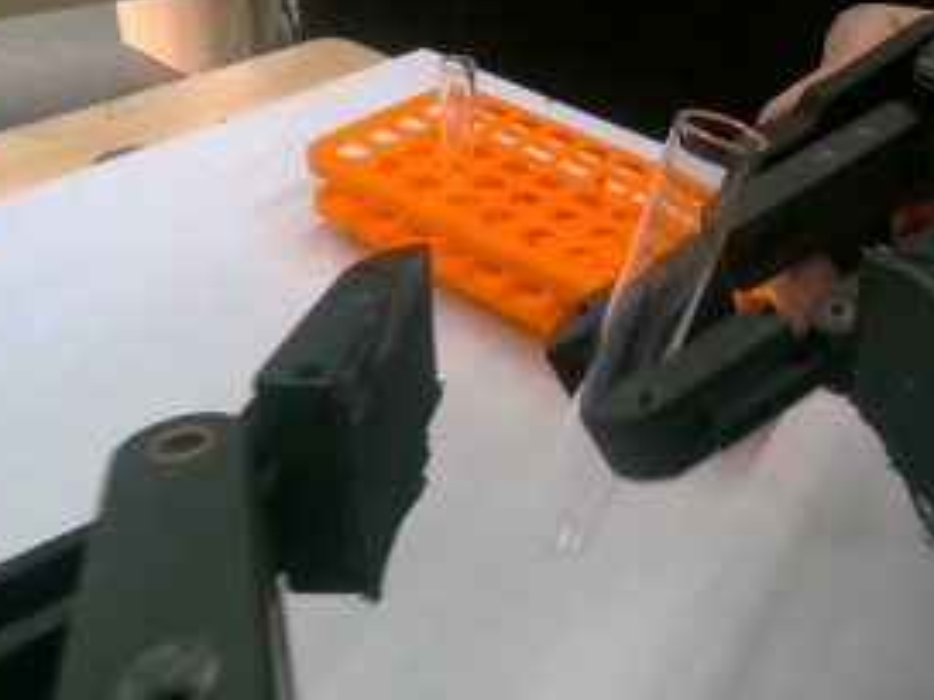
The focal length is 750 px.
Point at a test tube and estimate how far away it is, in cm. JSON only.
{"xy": [712, 149], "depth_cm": 11.5}
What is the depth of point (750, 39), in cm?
104.1
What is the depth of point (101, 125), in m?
0.482
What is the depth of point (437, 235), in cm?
34.3
